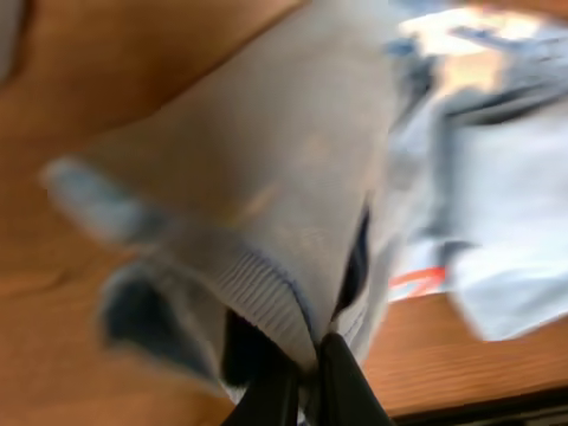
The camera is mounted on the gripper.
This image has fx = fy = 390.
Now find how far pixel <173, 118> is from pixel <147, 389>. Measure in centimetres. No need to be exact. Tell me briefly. In the real scene, pixel <147, 389> and pixel <173, 118> are separated by 22 cm, point to point.
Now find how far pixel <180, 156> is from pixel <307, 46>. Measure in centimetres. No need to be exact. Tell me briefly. In the real scene, pixel <307, 46> and pixel <180, 156> are separated by 9 cm, point to point.
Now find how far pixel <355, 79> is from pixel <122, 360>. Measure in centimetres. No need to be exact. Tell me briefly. In the real scene, pixel <122, 360> and pixel <355, 79> are separated by 26 cm, point to point.
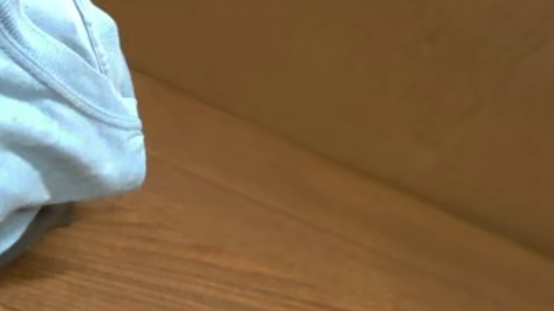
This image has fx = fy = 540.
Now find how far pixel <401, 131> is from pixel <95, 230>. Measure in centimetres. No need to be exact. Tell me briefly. In the real scene, pixel <95, 230> and pixel <401, 131> are separated by 42 cm, point to point.
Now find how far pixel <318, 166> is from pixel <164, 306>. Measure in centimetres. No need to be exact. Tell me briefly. In the real scene, pixel <164, 306> and pixel <318, 166> are separated by 34 cm, point to point.
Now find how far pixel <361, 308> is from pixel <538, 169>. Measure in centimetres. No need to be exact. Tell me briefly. In the real scene, pixel <538, 169> and pixel <361, 308> are separated by 38 cm, point to point.
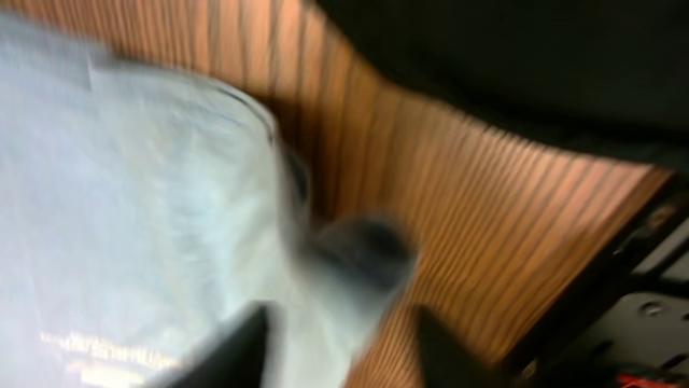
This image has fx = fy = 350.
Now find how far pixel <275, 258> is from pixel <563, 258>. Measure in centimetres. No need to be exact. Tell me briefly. In the real scene, pixel <563, 258> and pixel <275, 258> are separated by 15 cm, point to point.
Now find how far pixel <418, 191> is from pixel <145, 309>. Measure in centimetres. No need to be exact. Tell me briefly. In the real scene, pixel <145, 309> and pixel <418, 191> are separated by 20 cm, point to point.
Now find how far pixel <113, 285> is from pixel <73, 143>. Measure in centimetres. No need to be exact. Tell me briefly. In the real scene, pixel <73, 143> and pixel <113, 285> are separated by 11 cm, point to point.
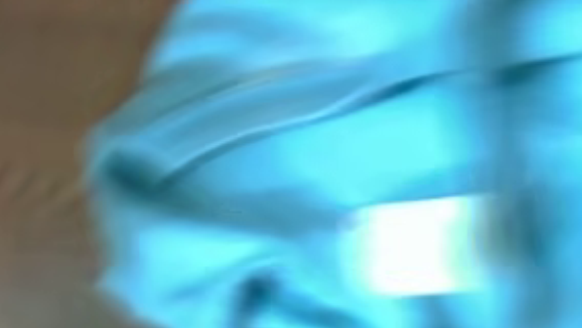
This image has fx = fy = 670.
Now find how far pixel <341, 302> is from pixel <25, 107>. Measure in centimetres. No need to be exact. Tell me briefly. In the real scene, pixel <25, 107> and pixel <341, 302> are separated by 27 cm, point to point.
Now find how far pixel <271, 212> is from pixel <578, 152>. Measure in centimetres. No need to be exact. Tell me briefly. In the real scene, pixel <578, 152> and pixel <271, 212> are separated by 10 cm, point to point.
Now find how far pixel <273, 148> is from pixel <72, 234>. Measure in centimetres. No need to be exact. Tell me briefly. In the real scene, pixel <72, 234> and pixel <273, 148> are separated by 22 cm, point to point.
